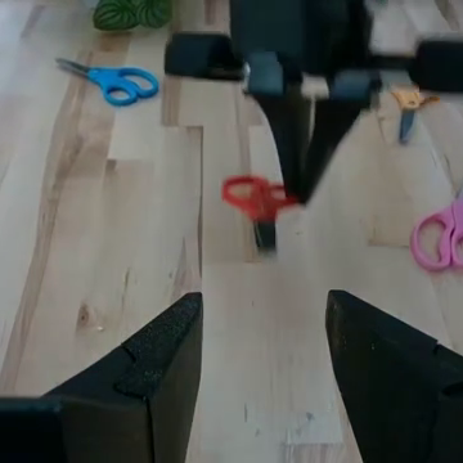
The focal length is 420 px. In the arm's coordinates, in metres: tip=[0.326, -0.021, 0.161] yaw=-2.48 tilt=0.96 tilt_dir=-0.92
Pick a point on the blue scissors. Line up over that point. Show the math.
Blue scissors: pixel (111, 79)
Where the gripper would land: (240, 430)
Gap right in the image ≈ -0.132 m
Gap up in the image ≈ 0.338 m
Image right, in the arm's axes = (cos(yaw), sin(yaw)) = (cos(-2.48), sin(-2.48)) = (-0.789, -0.614)
Image up, in the arm's axes = (-sin(yaw), cos(yaw)) = (0.614, -0.789)
Move = gap right × image right + gap up × image up = -0.132 × (-0.789, -0.614) + 0.338 × (0.614, -0.789) = (0.312, -0.186) m
Goal = tip + move = (0.326, -0.021) + (0.312, -0.186) = (0.638, -0.207) m
Length of the move = √(0.312² + (-0.186)²) = 0.363 m
Lined up before the move (within 0.02 m)? 0.363 ≥ 0.02, so no
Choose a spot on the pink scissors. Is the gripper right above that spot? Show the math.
Pink scissors: pixel (457, 217)
Where the gripper would land: (240, 430)
Gap right in the image ≈ 0.182 m
Gap up in the image ≈ 0.162 m
Image right, in the arm's axes = (cos(yaw), sin(yaw)) = (cos(-2.48), sin(-2.48)) = (-0.789, -0.614)
Image up, in the arm's axes = (-sin(yaw), cos(yaw)) = (0.614, -0.789)
Move = gap right × image right + gap up × image up = 0.182 × (-0.789, -0.614) + 0.162 × (0.614, -0.789) = (-0.044, -0.240) m
Goal = tip + move = (0.326, -0.021) + (-0.044, -0.240) = (0.282, -0.261) m
Length of the move = √((-0.044)² + (-0.240)²) = 0.244 m
Lined up (within 0.02 m)? 0.244 ≥ 0.02, so no
